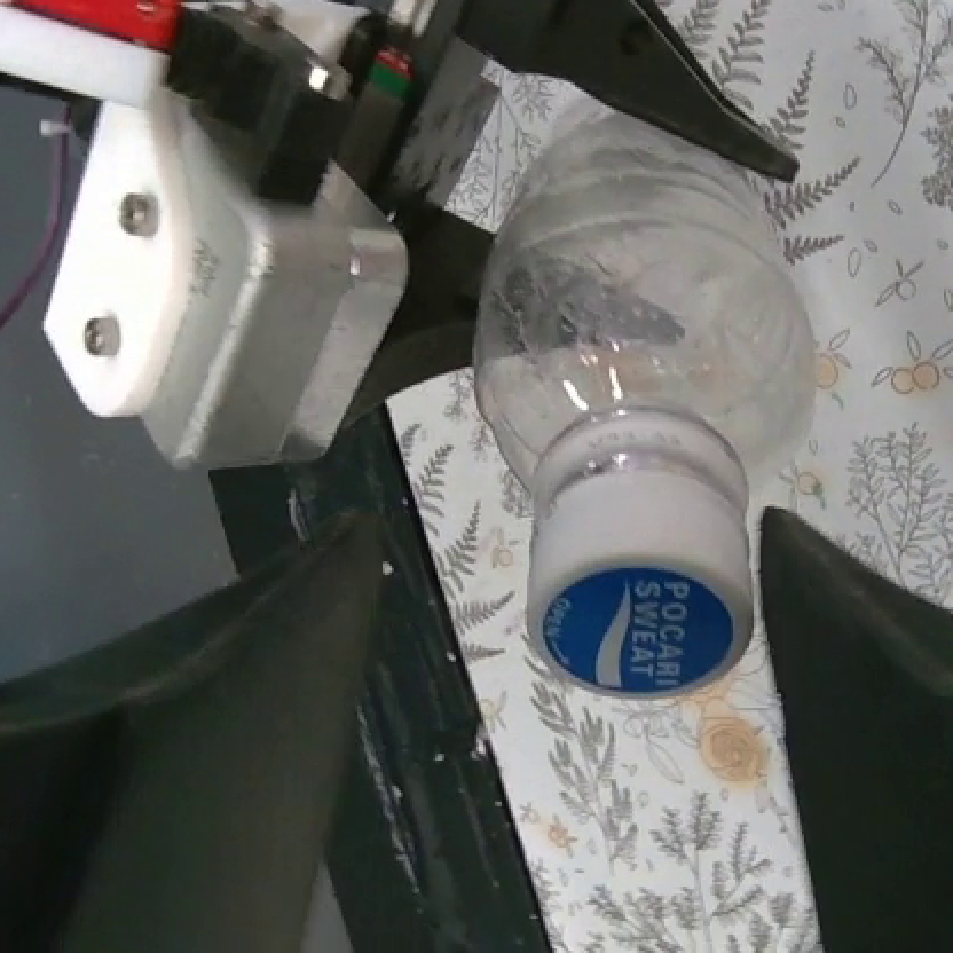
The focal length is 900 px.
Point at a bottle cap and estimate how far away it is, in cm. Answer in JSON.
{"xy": [638, 550], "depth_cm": 10.8}
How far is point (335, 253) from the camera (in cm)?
11.5
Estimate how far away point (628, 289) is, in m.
0.148
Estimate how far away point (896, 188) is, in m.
0.320
